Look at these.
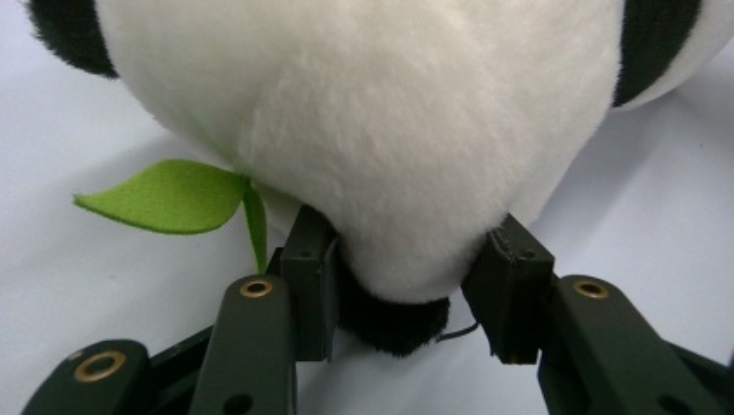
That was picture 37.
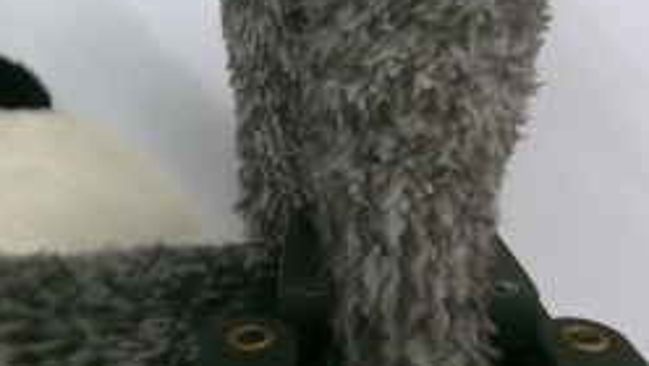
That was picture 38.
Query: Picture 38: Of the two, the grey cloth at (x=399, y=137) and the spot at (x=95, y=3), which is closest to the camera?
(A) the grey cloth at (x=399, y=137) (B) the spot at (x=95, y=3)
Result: A
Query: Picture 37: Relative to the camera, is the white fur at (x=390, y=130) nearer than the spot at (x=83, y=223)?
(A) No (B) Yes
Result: B
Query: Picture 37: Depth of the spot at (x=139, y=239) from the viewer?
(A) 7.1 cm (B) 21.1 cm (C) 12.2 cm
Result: C
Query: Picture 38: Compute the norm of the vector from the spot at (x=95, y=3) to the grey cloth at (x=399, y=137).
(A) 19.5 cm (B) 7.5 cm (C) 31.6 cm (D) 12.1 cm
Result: A
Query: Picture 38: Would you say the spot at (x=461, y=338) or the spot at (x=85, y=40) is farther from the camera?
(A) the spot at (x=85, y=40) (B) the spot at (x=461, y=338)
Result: A
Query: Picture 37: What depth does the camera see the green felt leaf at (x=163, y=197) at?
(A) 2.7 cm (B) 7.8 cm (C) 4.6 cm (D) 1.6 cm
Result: B
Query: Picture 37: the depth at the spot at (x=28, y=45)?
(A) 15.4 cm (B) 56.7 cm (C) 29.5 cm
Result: A
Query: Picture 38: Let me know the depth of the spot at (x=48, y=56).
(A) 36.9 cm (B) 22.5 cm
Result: B
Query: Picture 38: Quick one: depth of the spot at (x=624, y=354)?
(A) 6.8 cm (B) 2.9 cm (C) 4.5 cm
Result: A
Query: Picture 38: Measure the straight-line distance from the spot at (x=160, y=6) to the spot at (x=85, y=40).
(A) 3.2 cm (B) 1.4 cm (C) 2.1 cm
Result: A
